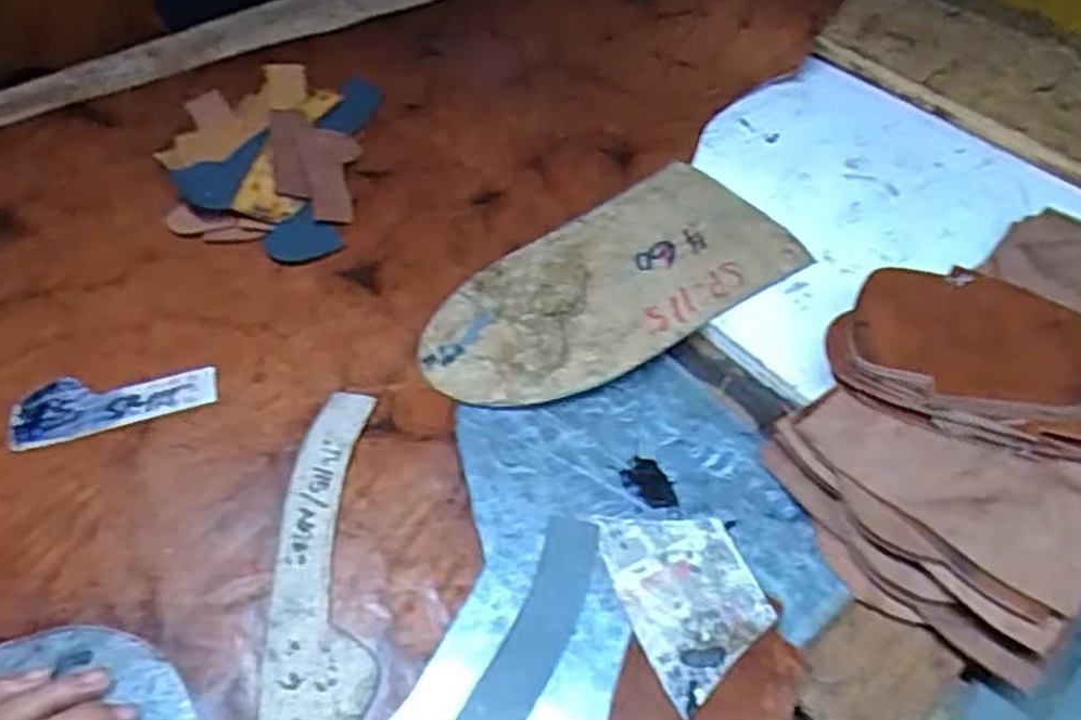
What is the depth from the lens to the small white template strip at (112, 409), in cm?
54.9
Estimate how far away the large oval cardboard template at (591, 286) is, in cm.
62.0
